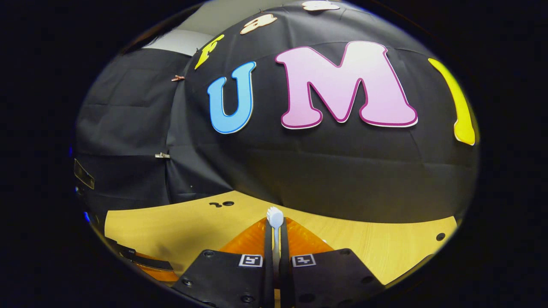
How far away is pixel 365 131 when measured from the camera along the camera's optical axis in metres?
0.254

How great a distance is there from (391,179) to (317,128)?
23.4 centimetres

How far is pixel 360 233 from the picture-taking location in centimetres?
25.9

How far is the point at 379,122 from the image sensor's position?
22.7cm

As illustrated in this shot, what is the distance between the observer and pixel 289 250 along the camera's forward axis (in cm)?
7.8

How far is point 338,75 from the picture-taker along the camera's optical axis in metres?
0.251

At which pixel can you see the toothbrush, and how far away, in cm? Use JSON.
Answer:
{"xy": [275, 218], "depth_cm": 12.7}

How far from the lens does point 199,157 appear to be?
2.494ft

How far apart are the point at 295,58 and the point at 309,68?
68mm

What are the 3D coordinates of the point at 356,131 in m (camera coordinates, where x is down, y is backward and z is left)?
(-0.068, -0.267, -0.184)

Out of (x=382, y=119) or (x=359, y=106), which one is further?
(x=359, y=106)

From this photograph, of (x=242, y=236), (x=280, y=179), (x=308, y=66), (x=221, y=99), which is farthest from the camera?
(x=221, y=99)

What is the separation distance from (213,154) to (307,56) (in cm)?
63.5

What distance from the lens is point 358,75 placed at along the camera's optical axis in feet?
0.723

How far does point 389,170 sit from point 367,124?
130mm

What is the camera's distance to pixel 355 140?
0.901ft

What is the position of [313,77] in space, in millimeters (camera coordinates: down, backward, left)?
(-237, -289, -101)

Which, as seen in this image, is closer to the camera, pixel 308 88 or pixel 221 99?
pixel 308 88
